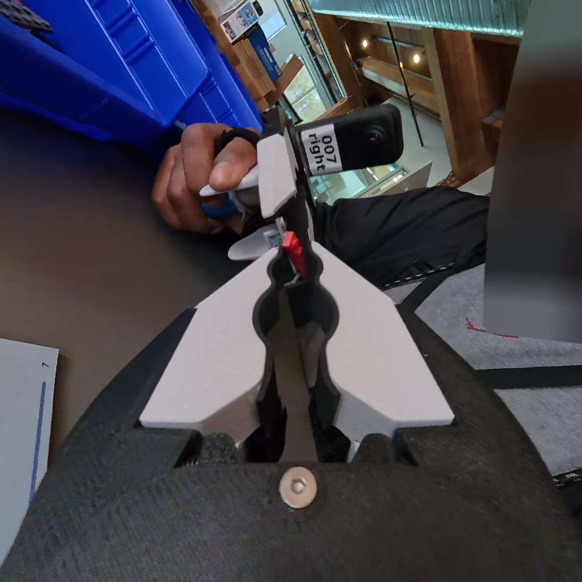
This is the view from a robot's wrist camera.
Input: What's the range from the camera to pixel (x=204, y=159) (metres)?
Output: About 0.191 metres.
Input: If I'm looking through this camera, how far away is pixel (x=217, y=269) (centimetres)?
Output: Its depth is about 31.6 centimetres.
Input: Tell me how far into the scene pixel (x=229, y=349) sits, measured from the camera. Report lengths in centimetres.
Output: Close to 8.2 centimetres.
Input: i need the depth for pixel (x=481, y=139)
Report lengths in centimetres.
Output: 389.1 centimetres from the camera.
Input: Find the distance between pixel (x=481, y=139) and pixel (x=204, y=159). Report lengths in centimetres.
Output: 487.9 centimetres
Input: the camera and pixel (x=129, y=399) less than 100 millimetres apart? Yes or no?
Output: yes
